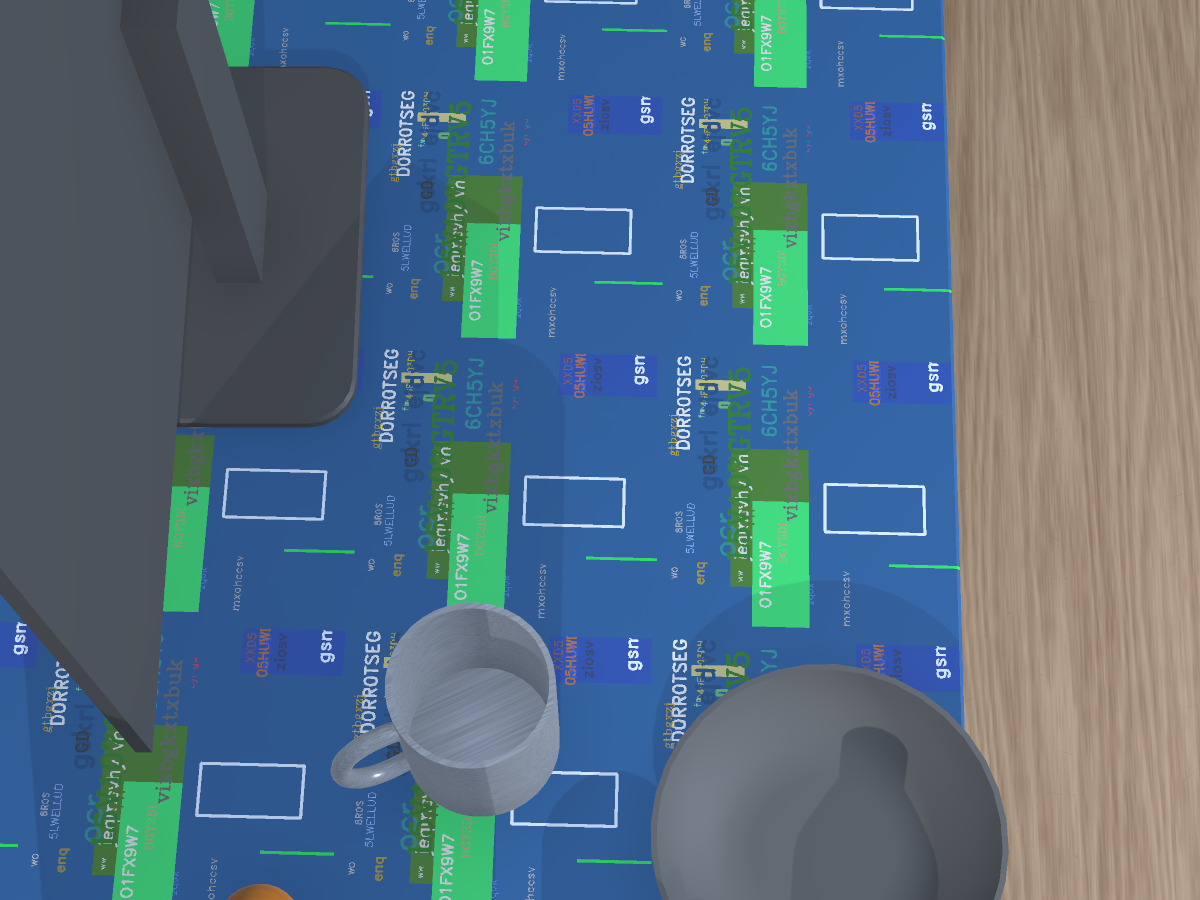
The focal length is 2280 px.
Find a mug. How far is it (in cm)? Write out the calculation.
Location: (465, 712)
Endpoints: (385, 688), (559, 729)
Apparent size = √((559 - 385)² + (729 - 688)²) = 179 px
Real size ≈ 8.8 cm
Depth = focal length · real size / apparent size = 2280 · 8.8 / 179 = 112.1 cm
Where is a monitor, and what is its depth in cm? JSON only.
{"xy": [112, 291], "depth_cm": 100.2}
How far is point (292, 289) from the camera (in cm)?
126.0
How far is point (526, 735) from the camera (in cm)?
117.8
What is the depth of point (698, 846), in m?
1.15
